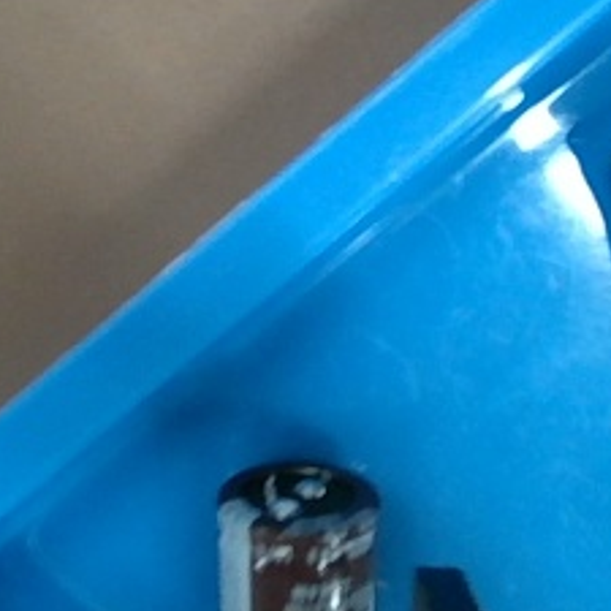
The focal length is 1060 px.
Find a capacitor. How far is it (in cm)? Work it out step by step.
Position in the image: (297, 601)
Edge pixels: (221, 609), (376, 609)
Apparent size = 376 - 221 = 155 px
Real size ≈ 2.8 cm
Distance = focal length * real size / apparent size = 1060 * 2.8 / 155 = 19.1 cm
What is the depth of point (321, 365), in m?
0.204
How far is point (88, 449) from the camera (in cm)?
18.3
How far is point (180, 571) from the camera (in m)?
0.215
